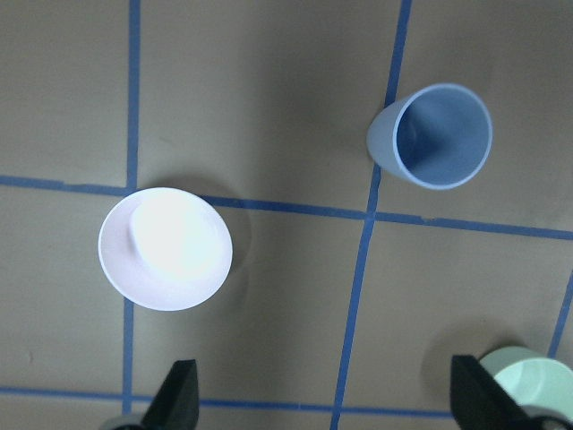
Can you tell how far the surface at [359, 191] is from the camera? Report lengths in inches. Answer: 16.6
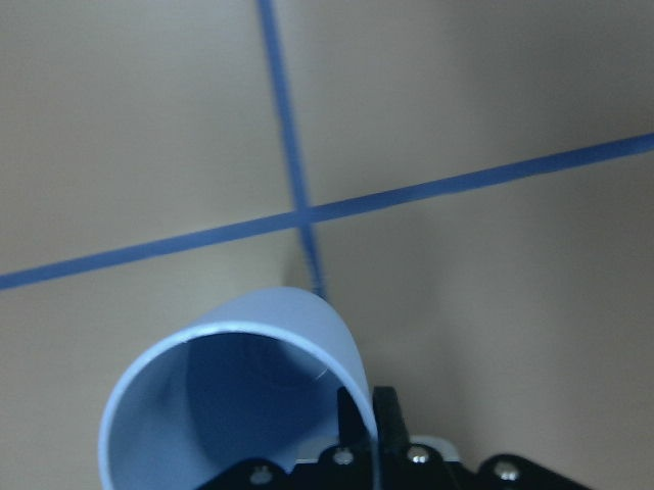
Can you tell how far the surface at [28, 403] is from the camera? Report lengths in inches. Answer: 12.0
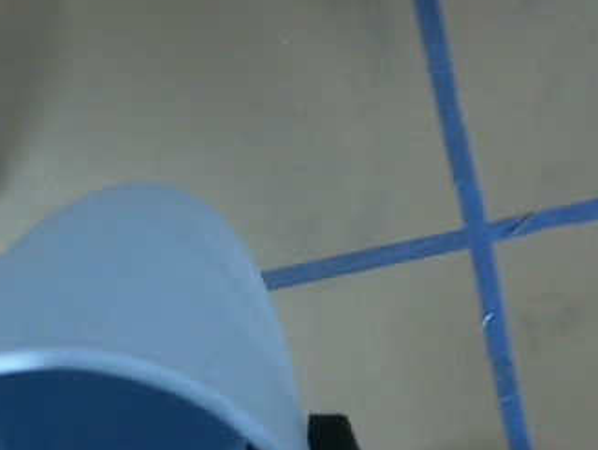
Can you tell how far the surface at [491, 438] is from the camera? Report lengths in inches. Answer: 16.6
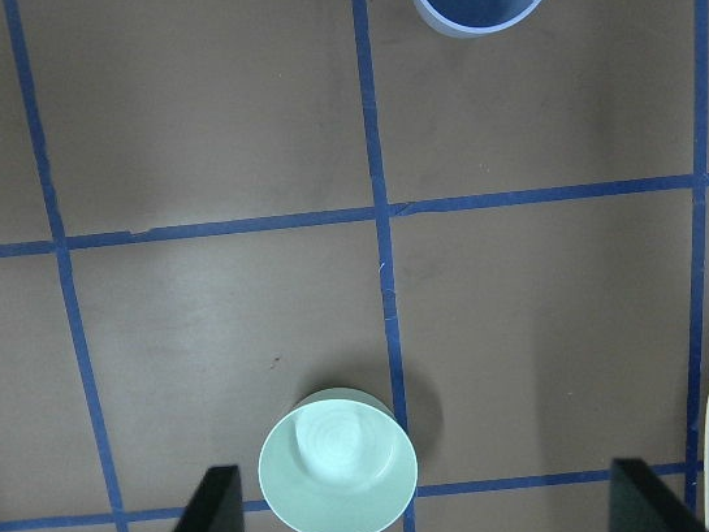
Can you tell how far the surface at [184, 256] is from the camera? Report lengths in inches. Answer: 18.3
